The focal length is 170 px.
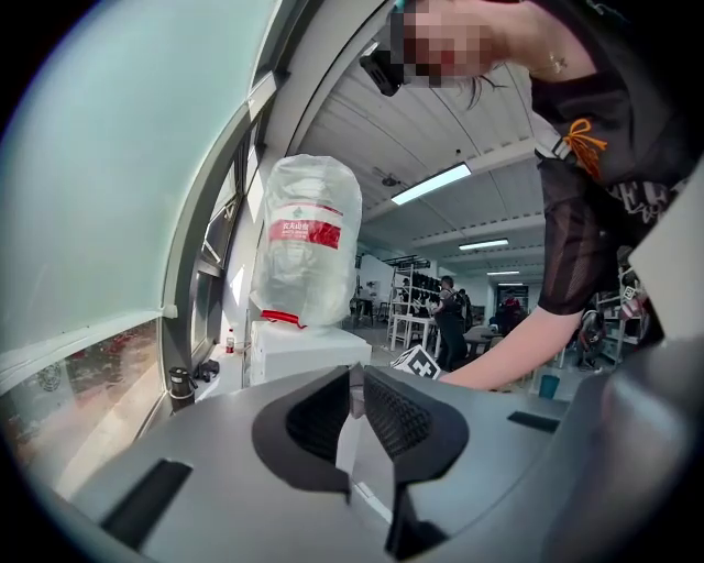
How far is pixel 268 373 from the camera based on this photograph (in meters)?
0.269

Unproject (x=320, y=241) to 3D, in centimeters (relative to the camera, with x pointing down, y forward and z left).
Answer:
(-9.6, 36.9, 7.7)

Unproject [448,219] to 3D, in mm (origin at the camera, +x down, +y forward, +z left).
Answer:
(-1329, 3048, -1938)

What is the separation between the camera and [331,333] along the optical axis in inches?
18.11

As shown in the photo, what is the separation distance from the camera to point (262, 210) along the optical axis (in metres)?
1.508

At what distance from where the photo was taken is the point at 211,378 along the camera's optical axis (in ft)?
2.307

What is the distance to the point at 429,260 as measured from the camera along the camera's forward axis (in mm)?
4636

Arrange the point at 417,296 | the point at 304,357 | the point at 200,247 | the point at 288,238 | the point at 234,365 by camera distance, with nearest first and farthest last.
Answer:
1. the point at 304,357
2. the point at 288,238
3. the point at 200,247
4. the point at 234,365
5. the point at 417,296

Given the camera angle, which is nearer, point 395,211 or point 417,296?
point 395,211

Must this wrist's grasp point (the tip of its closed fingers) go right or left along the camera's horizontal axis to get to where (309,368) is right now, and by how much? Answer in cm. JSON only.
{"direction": "left", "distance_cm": 10.2}

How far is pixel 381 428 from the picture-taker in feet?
0.275

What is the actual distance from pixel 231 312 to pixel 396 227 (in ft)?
11.950

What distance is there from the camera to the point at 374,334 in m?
3.650

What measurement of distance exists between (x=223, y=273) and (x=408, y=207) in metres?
3.073

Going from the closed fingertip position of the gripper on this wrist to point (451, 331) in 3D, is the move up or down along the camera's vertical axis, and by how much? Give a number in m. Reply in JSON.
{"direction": "down", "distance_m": 0.469}

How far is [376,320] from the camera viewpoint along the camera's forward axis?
4.070 meters

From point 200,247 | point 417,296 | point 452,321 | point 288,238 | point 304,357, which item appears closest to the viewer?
point 304,357

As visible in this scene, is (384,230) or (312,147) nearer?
(312,147)

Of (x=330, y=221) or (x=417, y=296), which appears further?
(x=417, y=296)

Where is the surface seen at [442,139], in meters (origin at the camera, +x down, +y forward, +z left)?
(-1.662, 1.412, -1.012)

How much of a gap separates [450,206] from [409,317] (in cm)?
221.9

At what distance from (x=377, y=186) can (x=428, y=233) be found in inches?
80.00

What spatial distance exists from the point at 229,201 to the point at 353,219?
1575mm

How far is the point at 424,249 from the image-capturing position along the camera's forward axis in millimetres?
4450

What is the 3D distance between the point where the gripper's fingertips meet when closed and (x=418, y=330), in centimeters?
380.4

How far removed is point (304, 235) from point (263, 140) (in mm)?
2062

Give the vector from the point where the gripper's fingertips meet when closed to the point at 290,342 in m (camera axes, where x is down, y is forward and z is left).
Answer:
(0.075, 0.225, 0.145)
